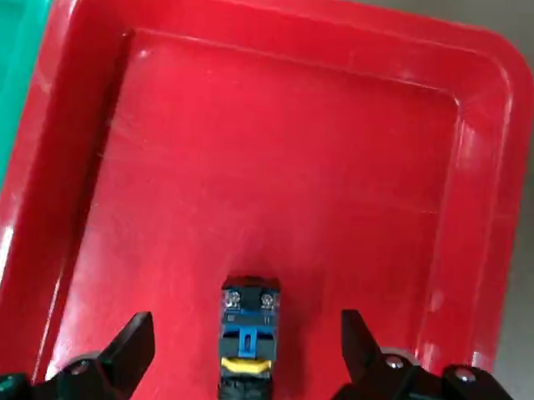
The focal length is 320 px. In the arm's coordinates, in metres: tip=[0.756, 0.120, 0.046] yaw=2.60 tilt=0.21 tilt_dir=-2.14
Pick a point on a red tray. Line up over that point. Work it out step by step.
Red tray: pixel (330, 147)
Going straight down, the gripper lands at: (250, 314)
Error right in the picture ≈ 0.047 m
Error up in the picture ≈ 0.090 m
Picture right, in the arm's axes = (cos(yaw), sin(yaw)) = (cos(2.60), sin(2.60)) = (-0.857, 0.516)
Picture up, in the arm's axes = (-sin(yaw), cos(yaw)) = (-0.516, -0.857)
Move = error right · picture right + error up · picture up = 0.047 · (-0.857, 0.516) + 0.090 · (-0.516, -0.857) = (-0.087, -0.053) m
New position = tip + move = (0.756, 0.120) + (-0.087, -0.053) = (0.669, 0.067) m
Length of the move = √((-0.087)² + (-0.053)²) = 0.102 m
Already lined up (within 0.02 m)? 0.102 ≥ 0.02, so no
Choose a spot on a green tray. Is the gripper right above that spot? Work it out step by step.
Green tray: pixel (25, 29)
Going straight down, the gripper lands at: (250, 314)
Error right in the picture ≈ -0.119 m
Error up in the picture ≈ 0.148 m
Picture right, in the arm's axes = (cos(yaw), sin(yaw)) = (cos(2.60), sin(2.60)) = (-0.857, 0.516)
Picture up, in the arm's axes = (-sin(yaw), cos(yaw)) = (-0.516, -0.857)
Move = error right · picture right + error up · picture up = -0.119 · (-0.857, 0.516) + 0.148 · (-0.516, -0.857) = (0.026, -0.188) m
New position = tip + move = (0.756, 0.120) + (0.026, -0.188) = (0.782, -0.068) m
Length of the move = √(0.026² + (-0.188)²) = 0.190 m
Lined up (within 0.02 m)? 0.190 ≥ 0.02, so no
